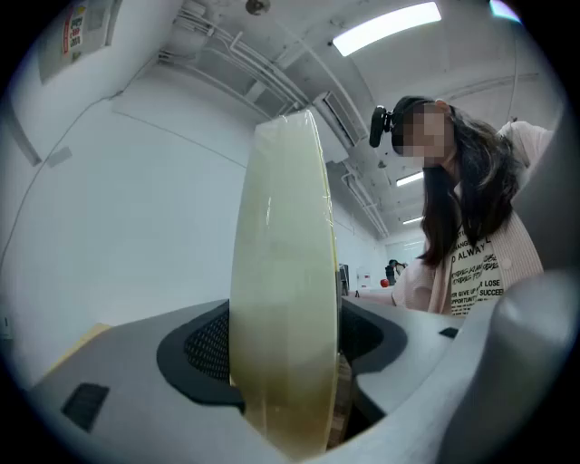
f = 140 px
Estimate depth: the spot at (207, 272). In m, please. roughly 0.81 m
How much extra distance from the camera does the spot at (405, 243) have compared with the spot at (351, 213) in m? roughly 1.10 m
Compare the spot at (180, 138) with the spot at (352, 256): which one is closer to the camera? the spot at (180, 138)
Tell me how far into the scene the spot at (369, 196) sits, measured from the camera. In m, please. roughly 2.56 m
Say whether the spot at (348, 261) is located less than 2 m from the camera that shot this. no
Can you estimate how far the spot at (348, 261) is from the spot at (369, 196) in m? roughly 1.43 m
